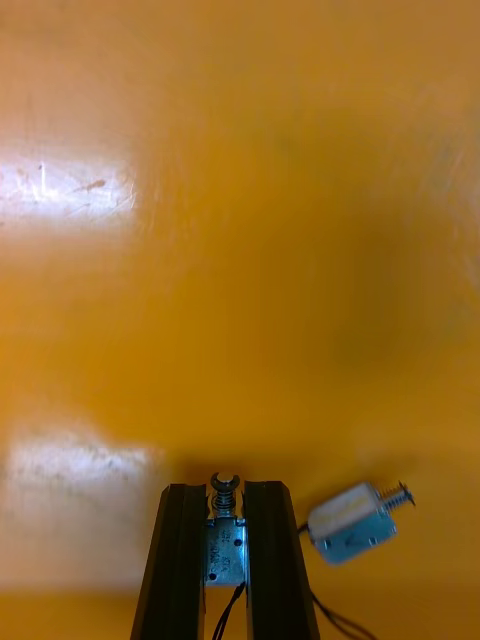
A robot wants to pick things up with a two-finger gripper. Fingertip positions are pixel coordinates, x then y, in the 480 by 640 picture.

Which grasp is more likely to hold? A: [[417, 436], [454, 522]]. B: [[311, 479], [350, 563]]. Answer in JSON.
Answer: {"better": "B", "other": "misses"}

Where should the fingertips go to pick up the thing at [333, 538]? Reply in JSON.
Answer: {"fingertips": [[328, 466], [385, 548]]}

